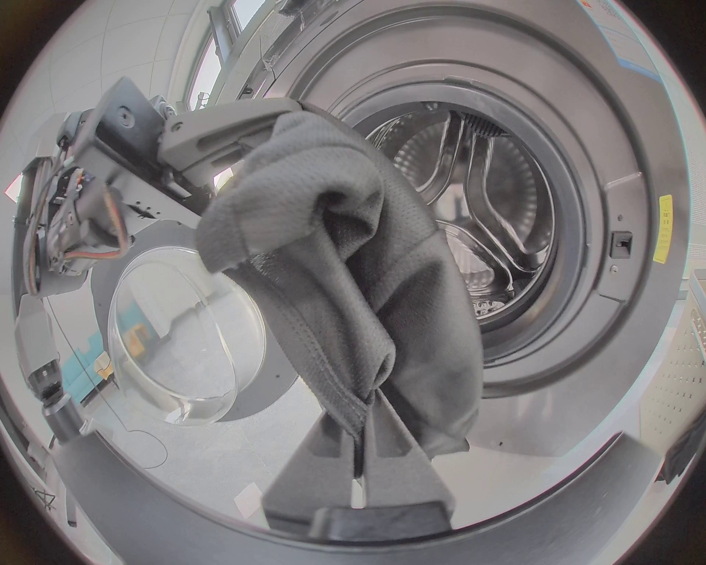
What's the camera depth reading for the point at <463, 337>?
(A) 84 mm
(B) 178 mm
(C) 18 mm
(D) 39 mm
(A) 84 mm
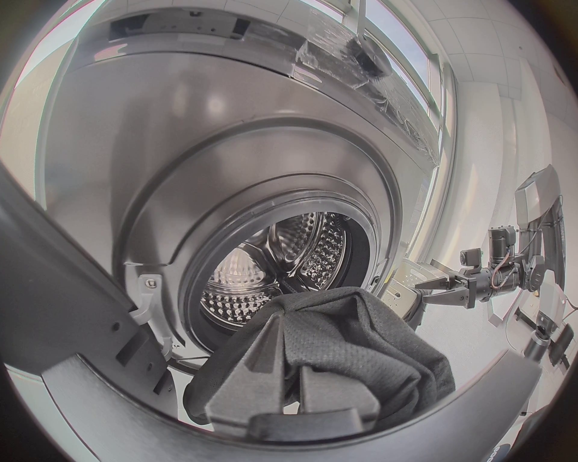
What's the camera depth reading for the point at <299, 267>?
(A) 1588 mm
(B) 596 mm
(C) 973 mm
(D) 2591 mm
(B) 596 mm
